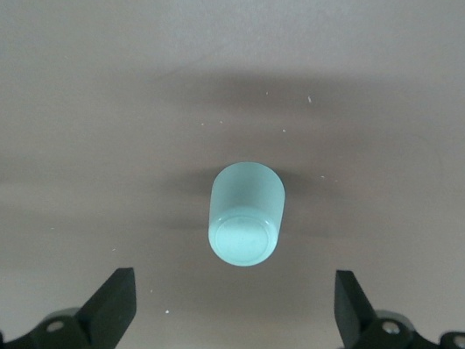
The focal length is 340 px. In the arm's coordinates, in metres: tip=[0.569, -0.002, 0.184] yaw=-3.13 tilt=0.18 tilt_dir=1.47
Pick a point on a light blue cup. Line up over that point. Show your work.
Light blue cup: at (248, 190)
Spot straight below the gripper: (252, 160)
Error right in the picture ≈ -0.002 m
Error up in the picture ≈ -0.012 m
Picture right, in the arm's axes = (cos(yaw), sin(yaw)) = (cos(-3.13), sin(-3.13)) = (-1.000, -0.012)
Picture up, in the arm's axes = (-sin(yaw), cos(yaw)) = (0.012, -1.000)
Move = error right * picture right + error up * picture up = -0.002 * (-1.000, -0.012) + (-0.012) * (0.012, -1.000) = (0.002, 0.012) m
New position = tip + move = (0.569, -0.002) + (0.002, 0.012) = (0.571, 0.010) m
Distance to move = sqrt(0.002^2 + 0.012^2) = 0.012 m
Lined up to begin with (within 0.02 m)? 0.012 < 0.02, so yes
